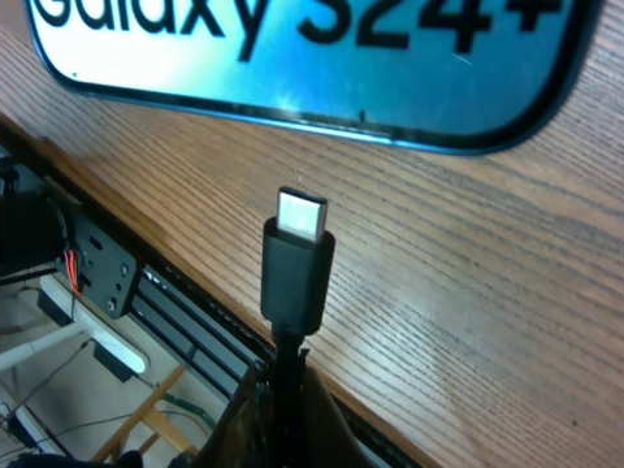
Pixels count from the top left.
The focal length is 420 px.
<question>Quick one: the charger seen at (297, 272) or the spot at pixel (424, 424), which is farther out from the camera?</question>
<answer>the spot at pixel (424, 424)</answer>
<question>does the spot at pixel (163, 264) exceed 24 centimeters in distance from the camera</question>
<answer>yes</answer>
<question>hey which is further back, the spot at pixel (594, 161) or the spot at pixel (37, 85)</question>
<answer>the spot at pixel (37, 85)</answer>
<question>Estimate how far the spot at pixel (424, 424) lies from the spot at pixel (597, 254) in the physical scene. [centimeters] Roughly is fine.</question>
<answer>15 centimeters</answer>
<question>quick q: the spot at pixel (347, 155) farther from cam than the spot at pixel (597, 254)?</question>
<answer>yes</answer>
